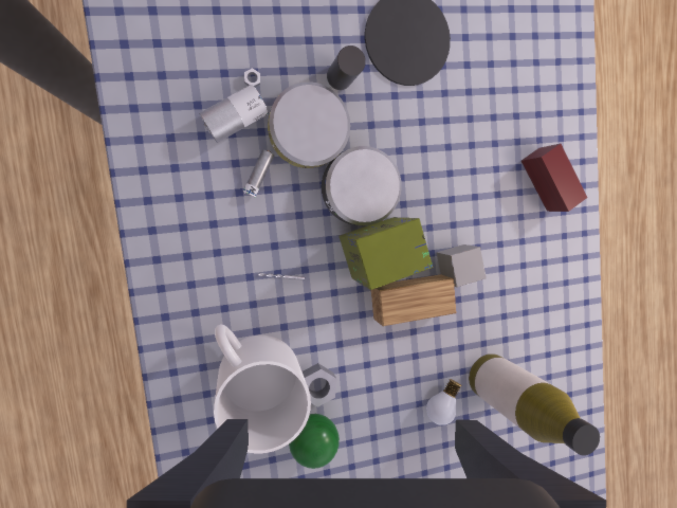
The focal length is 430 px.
Q: Is the nut at (329, 385) less than 20 cm out from the lens?
A: nope
Q: The spot at pixel (532, 274): how much farther than the battery at (258, 173) (cm)?
A: 10.2 cm
Q: The box at (386, 251) is how far from the camera (cm)?
A: 43.4 cm
Q: From the camera, how far is the mug at (261, 389) (cm)?
A: 49.4 cm
Q: Is the spot at pixel (614, 496) farther from the camera than the block at (414, 300)?
A: yep
Q: What's the z-distance of the can at (361, 186) from the camera (cm)?
A: 46.4 cm
